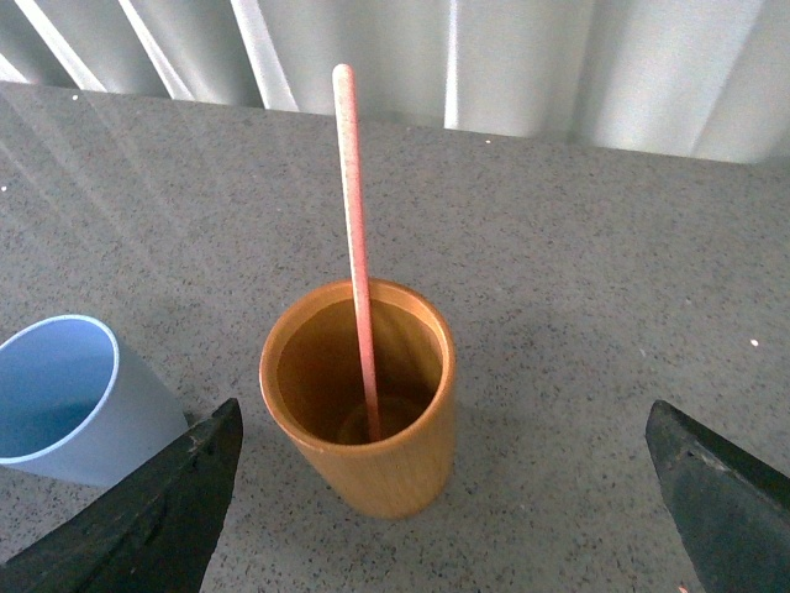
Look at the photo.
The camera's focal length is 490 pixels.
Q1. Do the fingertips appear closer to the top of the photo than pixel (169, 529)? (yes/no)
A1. Yes.

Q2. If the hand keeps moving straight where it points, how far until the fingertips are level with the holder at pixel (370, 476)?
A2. Roughly 6.5cm.

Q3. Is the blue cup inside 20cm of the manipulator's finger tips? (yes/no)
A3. no

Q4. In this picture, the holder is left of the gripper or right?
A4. From what I can see, left.

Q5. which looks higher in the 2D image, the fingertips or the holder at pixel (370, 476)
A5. In the 2D image, the fingertips appear higher than the holder at pixel (370, 476).

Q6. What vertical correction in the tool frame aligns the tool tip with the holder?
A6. Jog 9.5cm down.

